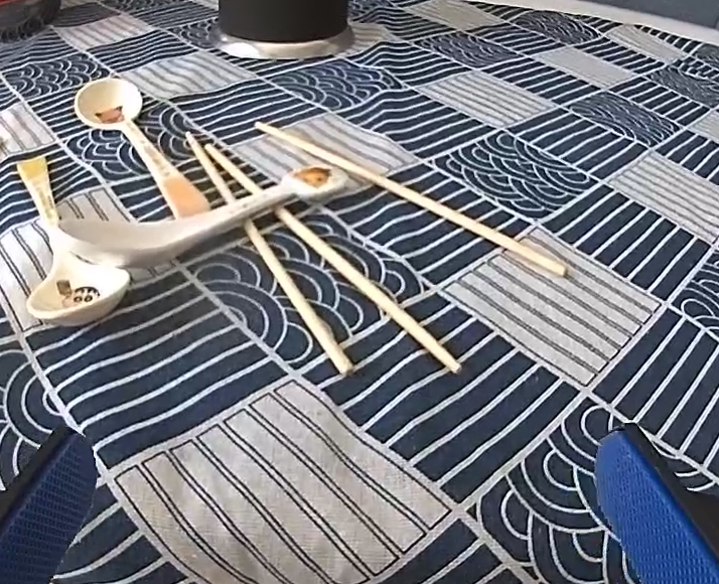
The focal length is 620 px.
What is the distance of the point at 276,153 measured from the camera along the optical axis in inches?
13.04

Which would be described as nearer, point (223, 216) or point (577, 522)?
point (577, 522)

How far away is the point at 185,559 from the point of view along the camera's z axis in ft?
0.54

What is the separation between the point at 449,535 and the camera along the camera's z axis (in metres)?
0.17

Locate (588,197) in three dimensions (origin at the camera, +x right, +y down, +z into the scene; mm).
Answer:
(126, -50, 321)

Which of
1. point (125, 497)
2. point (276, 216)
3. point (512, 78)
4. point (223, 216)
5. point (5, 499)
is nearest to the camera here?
point (5, 499)

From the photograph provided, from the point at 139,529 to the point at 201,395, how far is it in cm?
5.4

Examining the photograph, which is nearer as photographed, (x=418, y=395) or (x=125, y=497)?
(x=125, y=497)

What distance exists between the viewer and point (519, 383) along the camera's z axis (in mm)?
219

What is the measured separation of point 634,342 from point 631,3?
0.60 metres

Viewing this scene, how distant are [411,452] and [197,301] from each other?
10.4 centimetres

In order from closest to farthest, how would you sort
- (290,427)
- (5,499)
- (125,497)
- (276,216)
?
(5,499) < (125,497) < (290,427) < (276,216)

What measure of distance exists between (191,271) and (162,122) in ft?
0.45

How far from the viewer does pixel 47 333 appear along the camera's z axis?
217 mm

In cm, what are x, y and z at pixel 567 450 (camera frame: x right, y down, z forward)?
(7.0, 5.4, 19.6)

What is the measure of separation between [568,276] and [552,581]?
144 millimetres

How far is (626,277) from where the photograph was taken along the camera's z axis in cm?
27.1

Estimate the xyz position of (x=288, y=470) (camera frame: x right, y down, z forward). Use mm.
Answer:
(-21, 55, 183)

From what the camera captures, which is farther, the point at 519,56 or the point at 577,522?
the point at 519,56

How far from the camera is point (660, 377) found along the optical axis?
224mm

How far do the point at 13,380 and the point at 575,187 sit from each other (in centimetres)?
29.3

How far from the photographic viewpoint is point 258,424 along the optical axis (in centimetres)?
19.7

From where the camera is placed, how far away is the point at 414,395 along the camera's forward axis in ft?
0.69
